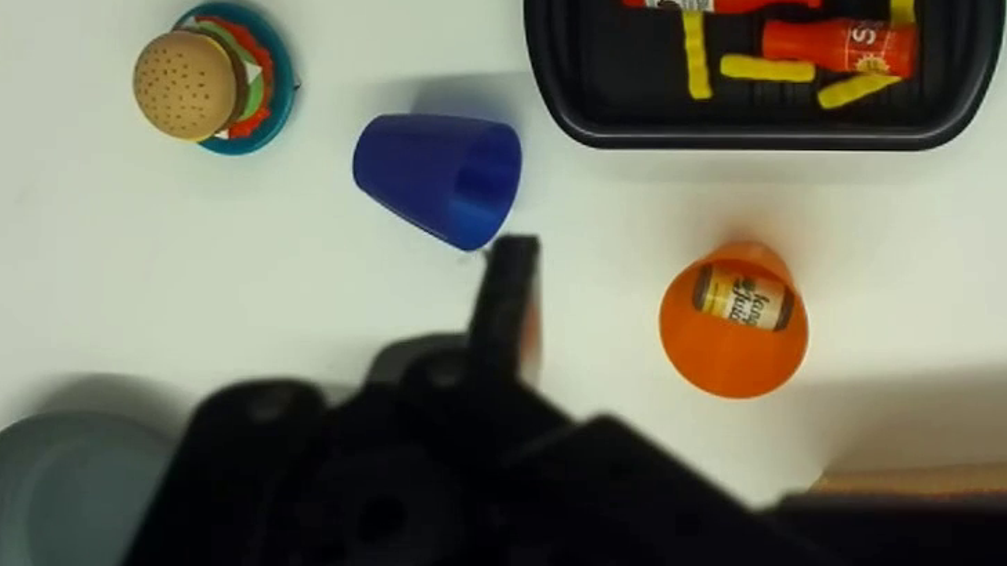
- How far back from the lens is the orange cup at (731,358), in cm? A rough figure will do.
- 55 centimetres
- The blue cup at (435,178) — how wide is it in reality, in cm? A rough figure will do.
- 7 centimetres
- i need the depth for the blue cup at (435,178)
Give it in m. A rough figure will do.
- 0.57 metres
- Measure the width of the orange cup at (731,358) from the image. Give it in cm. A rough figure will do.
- 8 centimetres
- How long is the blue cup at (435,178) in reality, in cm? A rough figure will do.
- 10 centimetres
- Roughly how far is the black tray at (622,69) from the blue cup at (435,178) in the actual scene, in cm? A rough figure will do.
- 13 centimetres
